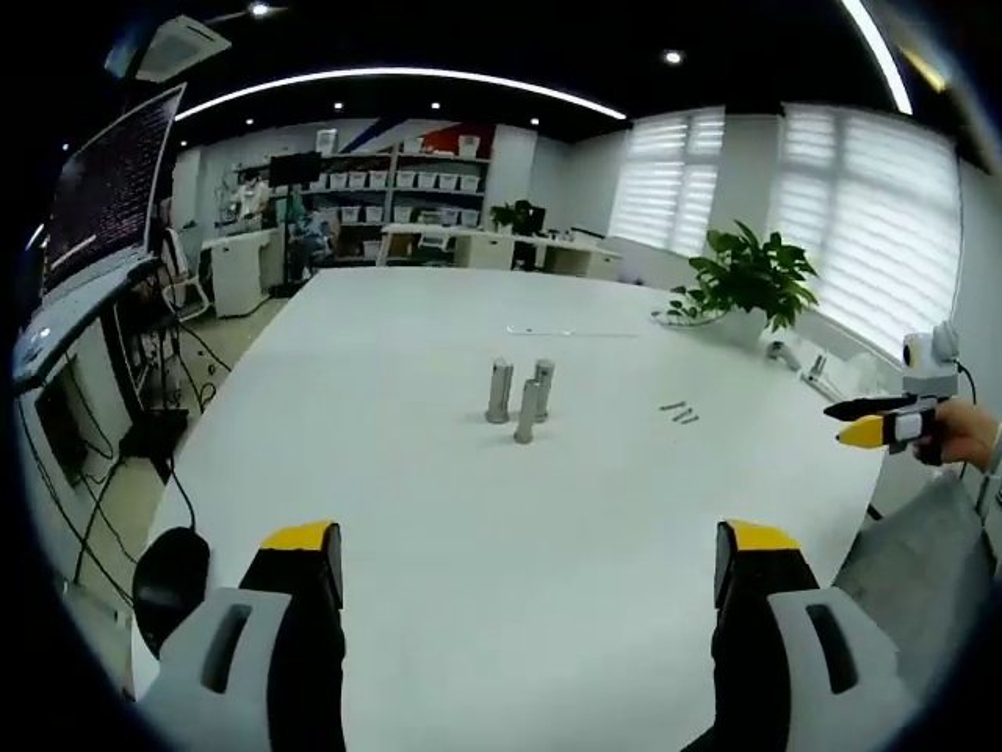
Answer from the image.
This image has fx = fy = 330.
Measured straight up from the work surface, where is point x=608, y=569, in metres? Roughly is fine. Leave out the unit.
0.00
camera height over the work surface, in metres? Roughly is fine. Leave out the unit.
0.19
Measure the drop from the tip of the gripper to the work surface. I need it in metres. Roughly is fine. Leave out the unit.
0.08
